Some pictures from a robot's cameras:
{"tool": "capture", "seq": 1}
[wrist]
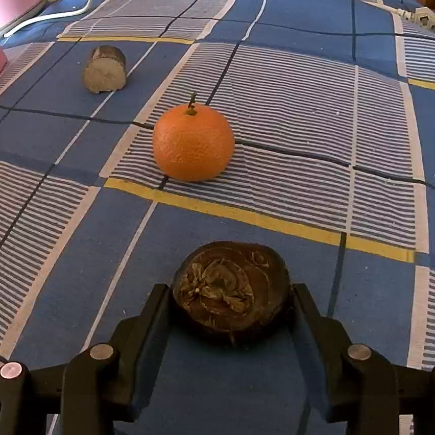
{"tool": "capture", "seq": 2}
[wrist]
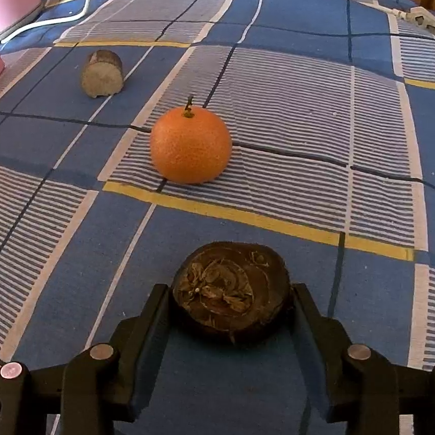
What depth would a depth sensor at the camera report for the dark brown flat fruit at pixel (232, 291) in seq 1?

10.3 cm.

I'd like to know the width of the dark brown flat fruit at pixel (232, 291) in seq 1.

3.9 cm.

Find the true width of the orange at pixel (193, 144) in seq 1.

4.0 cm.

